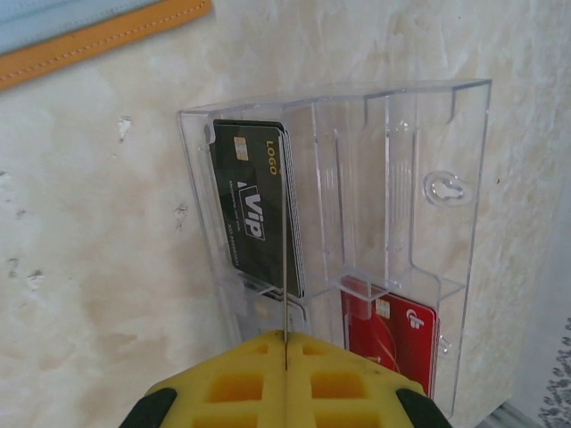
the point at (x=242, y=198) or the point at (x=409, y=221) in front - the point at (x=242, y=198)
dist the credit card at (x=260, y=241) to the point at (x=409, y=221) - 16.8 cm
true distance the point at (x=46, y=134) to the point at (x=242, y=198) - 8.8 cm
depth reading for the credit card at (x=260, y=241) - 17.8 cm
deeper of the point at (x=497, y=378) and the point at (x=46, y=134) - the point at (x=497, y=378)
the point at (x=23, y=165) range from camera - 14.6 cm
the point at (x=72, y=311) depth value - 17.3 cm
